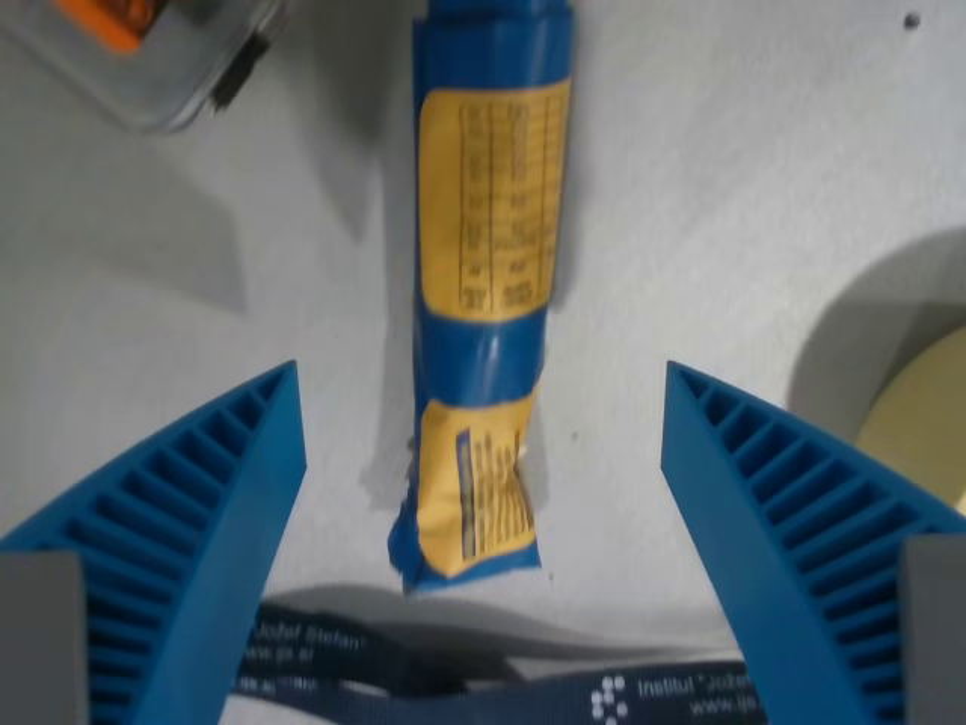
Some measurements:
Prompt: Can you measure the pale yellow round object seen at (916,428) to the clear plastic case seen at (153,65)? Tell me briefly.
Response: Just about 201 mm.

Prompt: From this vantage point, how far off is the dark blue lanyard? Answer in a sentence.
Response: Its depth is about 264 mm.

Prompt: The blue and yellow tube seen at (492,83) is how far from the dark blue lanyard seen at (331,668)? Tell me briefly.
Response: Roughly 170 mm.

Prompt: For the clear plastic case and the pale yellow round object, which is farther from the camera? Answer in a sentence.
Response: That's the pale yellow round object.

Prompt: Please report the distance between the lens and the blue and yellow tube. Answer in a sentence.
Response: The camera is 184 mm from the blue and yellow tube.

